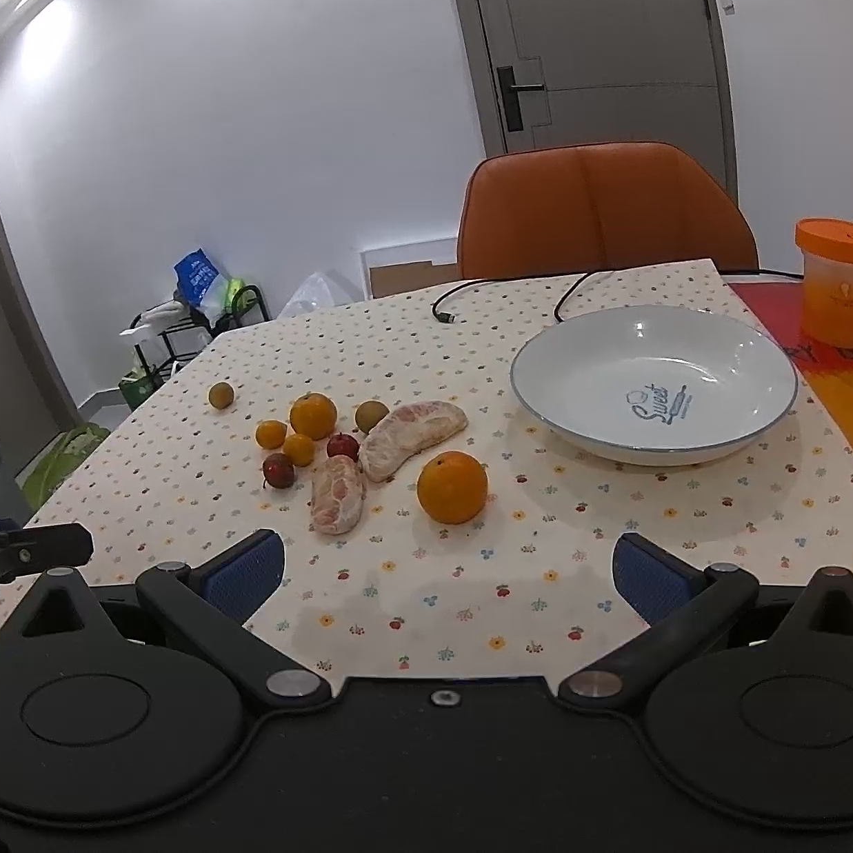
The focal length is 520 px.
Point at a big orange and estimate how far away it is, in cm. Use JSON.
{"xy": [452, 486], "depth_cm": 29.0}
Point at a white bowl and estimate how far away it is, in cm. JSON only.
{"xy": [742, 371], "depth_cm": 34.8}
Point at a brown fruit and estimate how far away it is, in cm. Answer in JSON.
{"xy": [221, 395], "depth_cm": 49.3}
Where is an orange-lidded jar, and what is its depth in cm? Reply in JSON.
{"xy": [842, 288], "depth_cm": 35.2}
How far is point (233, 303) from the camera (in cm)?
186.9
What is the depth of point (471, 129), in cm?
157.9
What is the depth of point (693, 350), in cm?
38.9
